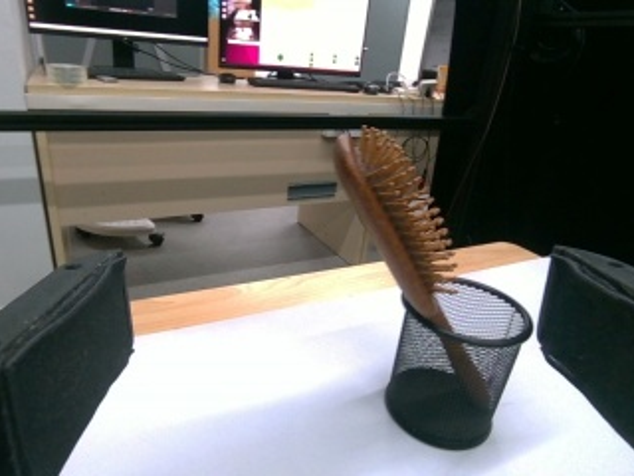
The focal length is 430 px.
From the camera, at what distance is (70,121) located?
0.912m

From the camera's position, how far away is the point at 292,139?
152.7 centimetres

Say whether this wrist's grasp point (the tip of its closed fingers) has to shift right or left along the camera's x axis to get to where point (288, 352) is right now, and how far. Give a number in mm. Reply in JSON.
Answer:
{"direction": "left", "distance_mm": 30}

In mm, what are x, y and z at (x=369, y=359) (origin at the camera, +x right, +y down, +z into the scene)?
(48, 113, 402)

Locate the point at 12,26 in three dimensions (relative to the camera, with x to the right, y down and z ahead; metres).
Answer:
(-0.766, -0.532, 1.028)

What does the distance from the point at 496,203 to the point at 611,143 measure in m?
0.383

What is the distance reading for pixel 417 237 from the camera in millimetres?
262

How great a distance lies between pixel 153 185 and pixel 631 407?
1.438 meters

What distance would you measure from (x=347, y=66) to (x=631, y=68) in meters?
0.971

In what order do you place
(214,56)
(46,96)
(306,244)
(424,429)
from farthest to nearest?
(306,244) > (214,56) > (46,96) > (424,429)

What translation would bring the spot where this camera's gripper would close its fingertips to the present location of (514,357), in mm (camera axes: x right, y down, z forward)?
(132, 74, 187)

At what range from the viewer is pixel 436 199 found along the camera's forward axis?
5.262 feet

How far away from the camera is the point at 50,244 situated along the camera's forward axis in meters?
1.272

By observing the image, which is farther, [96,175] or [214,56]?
[214,56]

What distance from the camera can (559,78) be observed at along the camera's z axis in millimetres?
1422

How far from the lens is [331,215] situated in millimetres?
2010

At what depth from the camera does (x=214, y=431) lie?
0.306 m

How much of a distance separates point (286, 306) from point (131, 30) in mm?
1440

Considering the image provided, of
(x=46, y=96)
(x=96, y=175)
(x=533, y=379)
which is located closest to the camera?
(x=533, y=379)

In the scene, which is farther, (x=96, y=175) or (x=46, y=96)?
(x=96, y=175)

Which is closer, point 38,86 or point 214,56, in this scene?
point 38,86

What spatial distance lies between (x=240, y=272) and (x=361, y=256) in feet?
1.734

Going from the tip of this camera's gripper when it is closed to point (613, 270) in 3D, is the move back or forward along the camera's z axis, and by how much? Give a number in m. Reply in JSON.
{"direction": "back", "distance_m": 0.031}

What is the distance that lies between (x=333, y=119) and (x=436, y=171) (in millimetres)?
516

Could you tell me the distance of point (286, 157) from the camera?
1551 millimetres

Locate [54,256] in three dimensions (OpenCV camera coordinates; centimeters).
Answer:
(-81.8, 5.9, 128.4)

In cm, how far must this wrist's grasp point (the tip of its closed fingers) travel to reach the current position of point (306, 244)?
195.8
